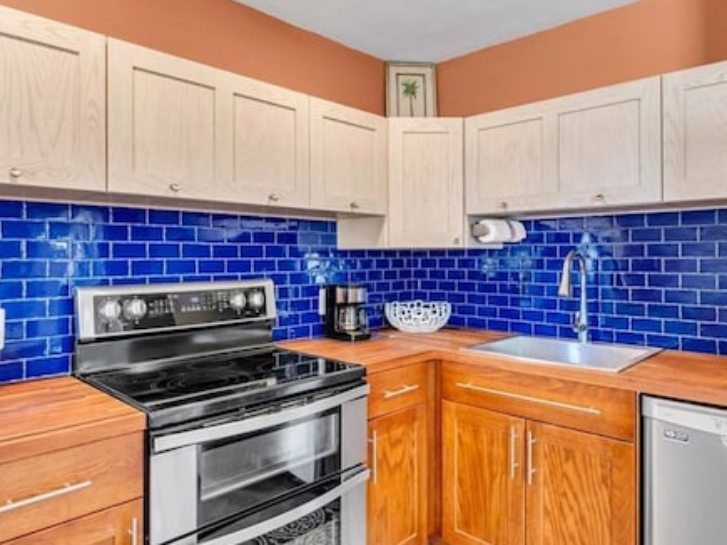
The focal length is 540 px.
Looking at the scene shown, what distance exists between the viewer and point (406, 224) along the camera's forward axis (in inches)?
104

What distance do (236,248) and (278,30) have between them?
1.03m

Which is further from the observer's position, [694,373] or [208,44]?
[208,44]

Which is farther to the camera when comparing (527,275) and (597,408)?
(527,275)

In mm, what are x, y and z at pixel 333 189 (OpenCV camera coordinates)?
(-131, -367, 2382)

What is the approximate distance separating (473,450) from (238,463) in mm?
1018

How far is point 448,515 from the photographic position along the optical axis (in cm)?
234

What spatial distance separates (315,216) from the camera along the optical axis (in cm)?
261

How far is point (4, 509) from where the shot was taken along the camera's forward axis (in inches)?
49.2

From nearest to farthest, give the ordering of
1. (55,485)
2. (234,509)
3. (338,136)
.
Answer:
(55,485) < (234,509) < (338,136)

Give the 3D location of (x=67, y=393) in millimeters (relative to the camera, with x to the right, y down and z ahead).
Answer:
(-872, 354, 1656)

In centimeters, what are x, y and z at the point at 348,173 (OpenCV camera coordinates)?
(-7, -45, 244)

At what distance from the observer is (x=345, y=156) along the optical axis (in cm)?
243

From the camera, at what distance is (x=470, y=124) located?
8.52 ft

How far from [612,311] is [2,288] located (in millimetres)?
2368

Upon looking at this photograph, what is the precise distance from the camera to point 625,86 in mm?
2064

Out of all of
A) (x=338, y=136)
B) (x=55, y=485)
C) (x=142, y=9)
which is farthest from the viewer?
(x=338, y=136)

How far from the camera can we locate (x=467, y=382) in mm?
2250

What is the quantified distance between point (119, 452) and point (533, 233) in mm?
2048

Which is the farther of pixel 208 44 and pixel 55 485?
pixel 208 44

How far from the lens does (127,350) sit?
6.49 feet

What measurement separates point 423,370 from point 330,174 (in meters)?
0.93

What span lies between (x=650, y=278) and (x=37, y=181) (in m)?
2.31
